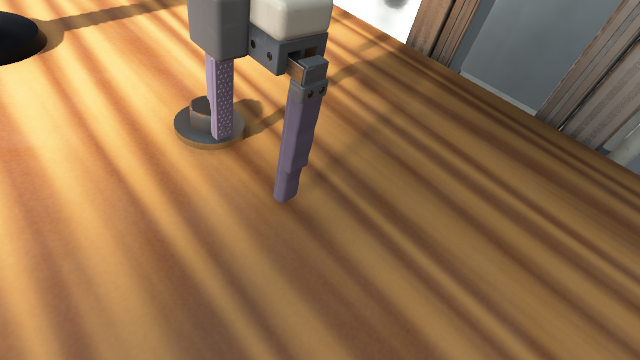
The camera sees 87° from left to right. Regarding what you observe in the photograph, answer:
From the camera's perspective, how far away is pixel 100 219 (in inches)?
9.88

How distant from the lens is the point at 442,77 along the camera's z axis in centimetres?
54.0

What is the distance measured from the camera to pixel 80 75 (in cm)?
36.5

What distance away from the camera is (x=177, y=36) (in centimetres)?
46.6

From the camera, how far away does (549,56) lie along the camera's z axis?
1.168 m

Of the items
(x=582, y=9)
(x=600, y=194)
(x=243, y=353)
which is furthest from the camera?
(x=582, y=9)

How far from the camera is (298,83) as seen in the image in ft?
0.633

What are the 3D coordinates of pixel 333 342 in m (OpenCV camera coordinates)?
(0.009, 0.107, 0.222)

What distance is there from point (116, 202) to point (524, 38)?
4.555 feet

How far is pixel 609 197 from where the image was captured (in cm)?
39.8

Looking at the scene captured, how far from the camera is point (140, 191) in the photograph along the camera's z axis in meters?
0.275

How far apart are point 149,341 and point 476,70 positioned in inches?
57.84

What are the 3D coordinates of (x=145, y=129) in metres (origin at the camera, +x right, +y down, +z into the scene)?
(-0.169, -0.049, 0.326)

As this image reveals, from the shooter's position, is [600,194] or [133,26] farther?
[133,26]

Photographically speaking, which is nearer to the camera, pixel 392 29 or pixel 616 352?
pixel 616 352

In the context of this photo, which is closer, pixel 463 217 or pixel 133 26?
pixel 463 217

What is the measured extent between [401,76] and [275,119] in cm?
23.9

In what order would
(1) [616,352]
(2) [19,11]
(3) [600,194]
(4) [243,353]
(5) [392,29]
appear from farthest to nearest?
(5) [392,29]
(2) [19,11]
(3) [600,194]
(1) [616,352]
(4) [243,353]

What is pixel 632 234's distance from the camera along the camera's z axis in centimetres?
35.9

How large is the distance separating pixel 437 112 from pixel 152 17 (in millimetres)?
429

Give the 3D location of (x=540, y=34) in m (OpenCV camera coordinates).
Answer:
(0.758, -0.500, 1.162)

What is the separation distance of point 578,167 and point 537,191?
0.343 feet

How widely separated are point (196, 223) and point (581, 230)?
0.375 meters
